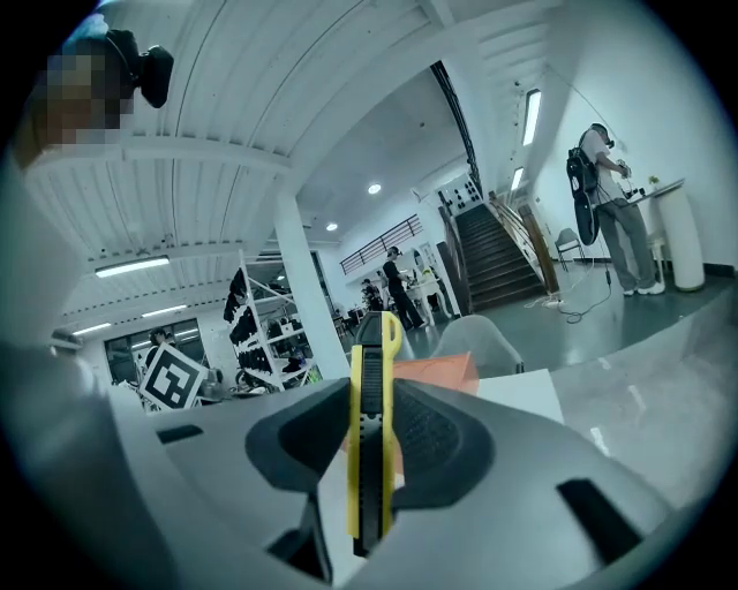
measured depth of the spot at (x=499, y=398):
0.26 metres
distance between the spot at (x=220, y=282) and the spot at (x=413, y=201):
7.31 metres
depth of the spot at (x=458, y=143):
4.80 metres
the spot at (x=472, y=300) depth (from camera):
2.94 metres
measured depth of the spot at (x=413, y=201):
6.58 metres
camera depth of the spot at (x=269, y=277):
2.24 metres
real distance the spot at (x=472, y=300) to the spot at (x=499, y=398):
3.12 metres
